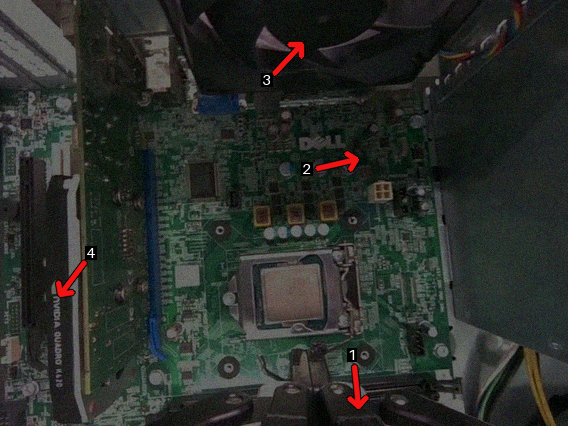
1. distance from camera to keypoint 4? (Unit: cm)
Around 12.2 cm.
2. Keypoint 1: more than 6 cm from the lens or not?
yes
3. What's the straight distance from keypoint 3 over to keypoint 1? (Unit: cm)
About 11.5 cm apart.
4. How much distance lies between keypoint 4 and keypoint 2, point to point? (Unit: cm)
My estimate is 15.3 cm.
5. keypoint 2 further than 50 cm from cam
no
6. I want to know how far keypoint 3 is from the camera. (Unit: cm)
It's about 12.1 cm away.
